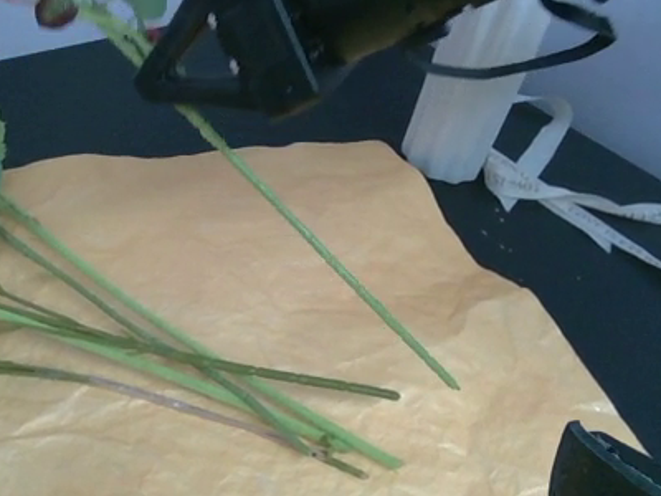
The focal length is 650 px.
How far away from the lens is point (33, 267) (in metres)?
0.441

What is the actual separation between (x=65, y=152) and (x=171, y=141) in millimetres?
97

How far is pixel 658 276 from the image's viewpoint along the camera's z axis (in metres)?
0.607

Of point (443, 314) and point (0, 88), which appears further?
point (0, 88)

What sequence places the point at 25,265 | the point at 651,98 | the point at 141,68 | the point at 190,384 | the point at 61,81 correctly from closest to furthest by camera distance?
1. the point at 141,68
2. the point at 190,384
3. the point at 25,265
4. the point at 61,81
5. the point at 651,98

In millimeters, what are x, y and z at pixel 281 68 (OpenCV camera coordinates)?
(-19, -68, 245)

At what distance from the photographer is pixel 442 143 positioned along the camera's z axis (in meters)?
0.612

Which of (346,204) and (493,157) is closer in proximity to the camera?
(346,204)

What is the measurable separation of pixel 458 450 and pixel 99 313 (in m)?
0.250

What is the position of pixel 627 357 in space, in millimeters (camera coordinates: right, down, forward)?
(225, 84, 522)

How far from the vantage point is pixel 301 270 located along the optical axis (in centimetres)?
50.4

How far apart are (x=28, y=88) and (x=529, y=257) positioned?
19.54 inches

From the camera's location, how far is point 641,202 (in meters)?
0.691

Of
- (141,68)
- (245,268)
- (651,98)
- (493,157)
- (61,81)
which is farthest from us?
(651,98)

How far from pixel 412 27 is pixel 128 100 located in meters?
0.442

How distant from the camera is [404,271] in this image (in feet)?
1.748

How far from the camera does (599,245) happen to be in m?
0.620

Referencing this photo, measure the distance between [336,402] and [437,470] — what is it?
0.073 m

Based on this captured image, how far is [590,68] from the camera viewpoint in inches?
31.53

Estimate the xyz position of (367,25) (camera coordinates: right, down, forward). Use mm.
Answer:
(14, -86, 251)

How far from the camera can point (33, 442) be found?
0.353m

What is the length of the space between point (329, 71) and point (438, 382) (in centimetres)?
25.8

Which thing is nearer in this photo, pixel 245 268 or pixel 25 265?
pixel 25 265
